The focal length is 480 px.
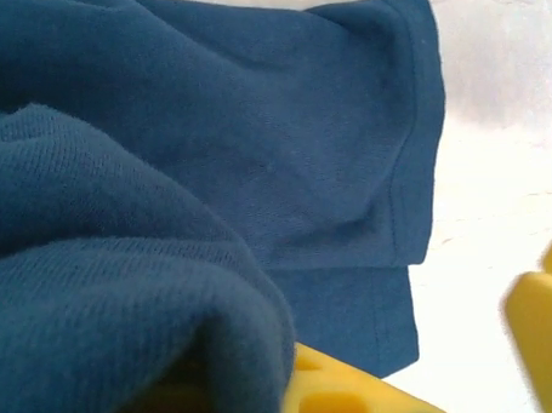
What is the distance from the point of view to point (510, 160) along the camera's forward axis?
28.1cm

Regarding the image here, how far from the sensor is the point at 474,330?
0.988 feet

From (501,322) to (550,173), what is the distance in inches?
3.91

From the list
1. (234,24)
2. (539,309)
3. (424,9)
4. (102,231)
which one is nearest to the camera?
(102,231)

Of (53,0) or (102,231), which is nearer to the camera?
(102,231)

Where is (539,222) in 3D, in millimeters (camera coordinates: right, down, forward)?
(167, 10, 312)

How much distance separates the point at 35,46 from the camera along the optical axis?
0.131 m

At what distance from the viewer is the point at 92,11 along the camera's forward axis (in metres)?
0.136

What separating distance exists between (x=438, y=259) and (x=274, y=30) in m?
0.158

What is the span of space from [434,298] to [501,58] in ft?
0.443

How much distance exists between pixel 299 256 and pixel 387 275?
0.058 meters

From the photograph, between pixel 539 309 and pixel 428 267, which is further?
pixel 428 267

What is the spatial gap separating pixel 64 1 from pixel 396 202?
0.160 m

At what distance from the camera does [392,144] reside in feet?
0.699

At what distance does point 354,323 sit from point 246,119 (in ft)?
0.387

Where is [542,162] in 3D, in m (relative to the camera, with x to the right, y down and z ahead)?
(0.163, -0.027, 0.298)

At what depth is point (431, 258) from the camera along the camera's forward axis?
0.863 ft

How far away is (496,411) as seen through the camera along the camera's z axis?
1.109 ft

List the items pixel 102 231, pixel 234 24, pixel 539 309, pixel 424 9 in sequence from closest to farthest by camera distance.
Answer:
pixel 102 231 < pixel 539 309 < pixel 234 24 < pixel 424 9

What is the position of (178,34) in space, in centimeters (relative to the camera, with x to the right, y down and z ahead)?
(-3.2, -5.7, 15.4)

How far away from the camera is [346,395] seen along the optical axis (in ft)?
0.236

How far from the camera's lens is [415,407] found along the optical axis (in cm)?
6.9

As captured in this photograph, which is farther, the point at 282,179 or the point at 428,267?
the point at 428,267
